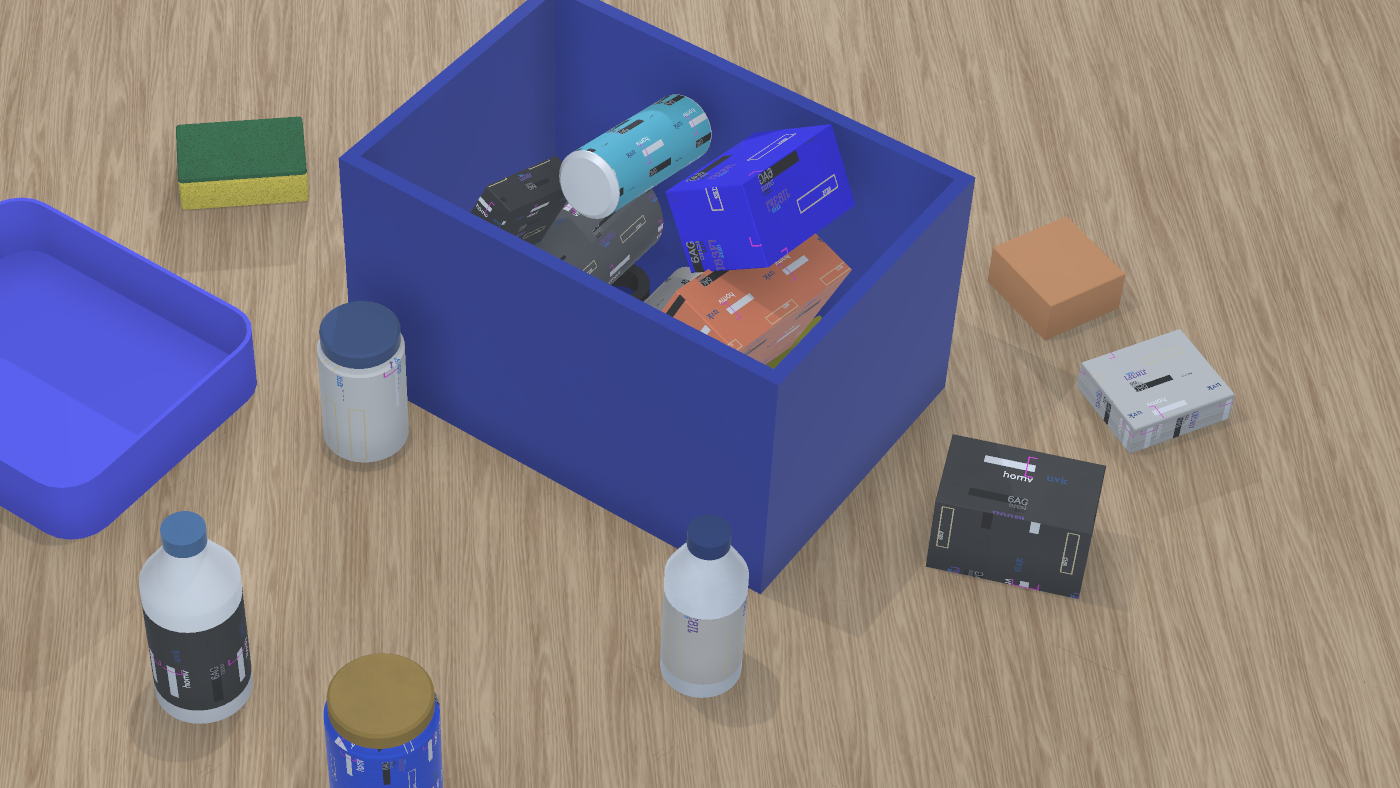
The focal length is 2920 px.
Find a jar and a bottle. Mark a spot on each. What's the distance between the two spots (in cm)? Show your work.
Jar: pixel (383, 725), depth ≈ 187.3 cm
Bottle: pixel (195, 623), depth ≈ 194.3 cm
Gap across the image ≈ 14.6 cm
Depth gap = 194.3 - 187.3 = 7.0 cm
Distance = √(gap across the image² + depth gap²) = √(14.6² + 7.0²) = 16.2 cm
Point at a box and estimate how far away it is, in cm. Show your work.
Pixel: (1056, 278)
Opposite edges: (1016, 238), (1095, 317)
Span in the image = √((1095 - 1016)² + (317 - 238)²) = 112 px
True span ≈ 8.9 cm
Depth = focal length · true span / span in the image = 2920 · 8.9 / 112 = 232.0 cm
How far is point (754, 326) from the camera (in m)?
2.084
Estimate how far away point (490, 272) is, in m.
2.077
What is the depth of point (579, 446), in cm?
214.3
